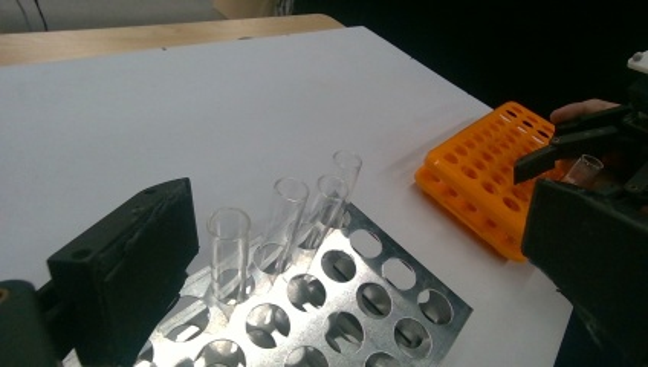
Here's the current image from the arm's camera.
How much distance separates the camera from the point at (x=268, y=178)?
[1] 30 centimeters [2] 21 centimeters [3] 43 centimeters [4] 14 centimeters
[1] 30 centimeters
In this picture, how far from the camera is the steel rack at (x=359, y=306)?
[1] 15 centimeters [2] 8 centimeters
[1] 15 centimeters
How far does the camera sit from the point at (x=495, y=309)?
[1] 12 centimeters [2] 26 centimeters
[2] 26 centimeters
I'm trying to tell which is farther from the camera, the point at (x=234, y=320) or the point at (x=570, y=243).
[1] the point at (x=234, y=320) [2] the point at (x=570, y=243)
[1] the point at (x=234, y=320)
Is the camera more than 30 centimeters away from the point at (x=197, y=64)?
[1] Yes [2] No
[1] Yes
